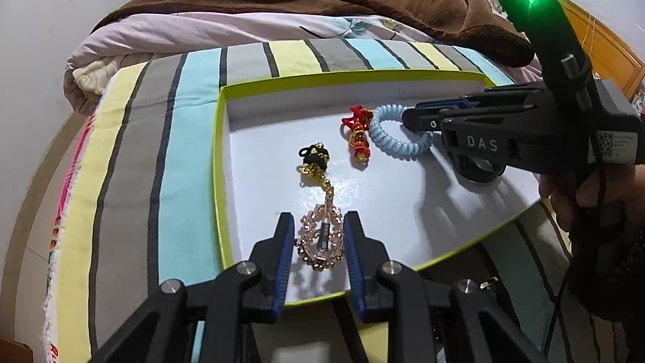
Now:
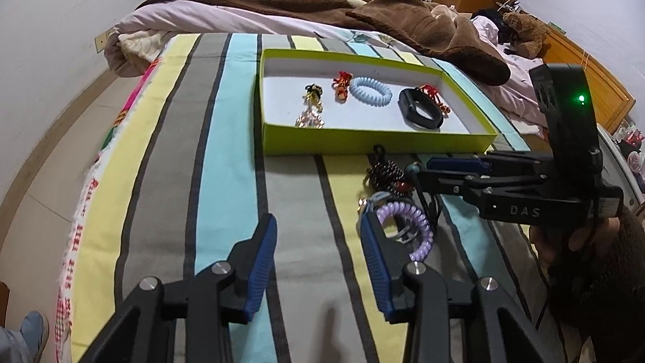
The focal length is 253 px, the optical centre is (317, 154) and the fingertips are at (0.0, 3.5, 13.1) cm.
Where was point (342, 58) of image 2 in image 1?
[352, 78]
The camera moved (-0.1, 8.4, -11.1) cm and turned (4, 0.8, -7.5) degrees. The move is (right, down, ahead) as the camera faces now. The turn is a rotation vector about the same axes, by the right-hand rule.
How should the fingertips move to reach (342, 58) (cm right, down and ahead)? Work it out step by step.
Match in image 1: (352, 78)
Lens distortion: too large to triangulate
Depth ~ 31.7 cm
Right of the camera ~ 3.4 cm
Down from the camera ~ -12.8 cm
Offset = (right, down, depth) - fingertips = (3.4, -12.8, 31.7) - (0.0, 3.5, 13.1) = (3.4, -16.3, 18.6) cm
Between the fingers? no
